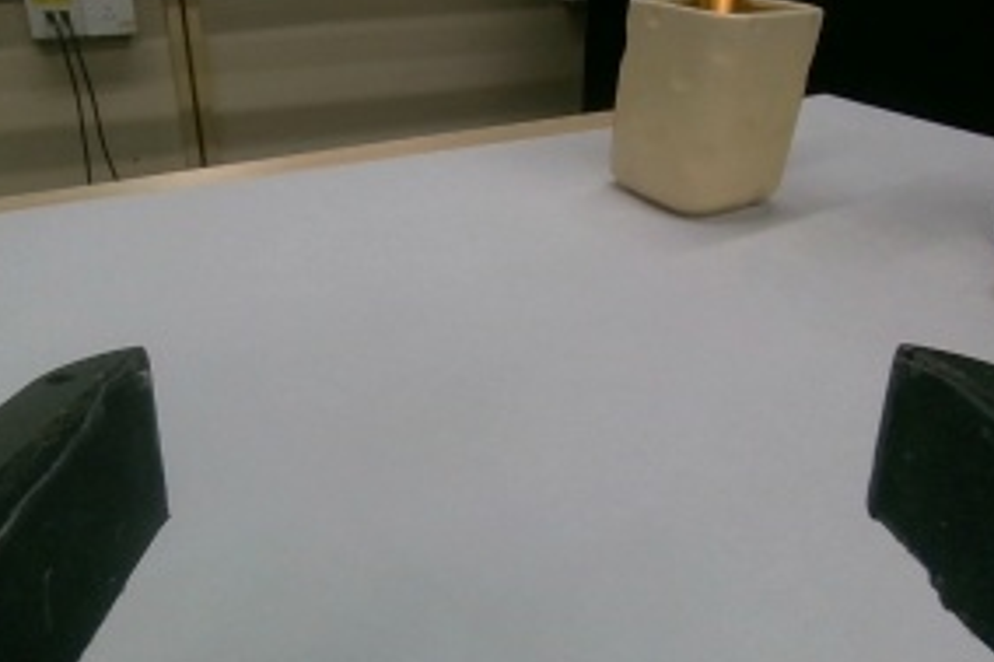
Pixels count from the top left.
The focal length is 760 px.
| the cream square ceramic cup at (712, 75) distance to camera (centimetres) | 38.4 |
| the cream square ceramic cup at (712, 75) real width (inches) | 3.7 |
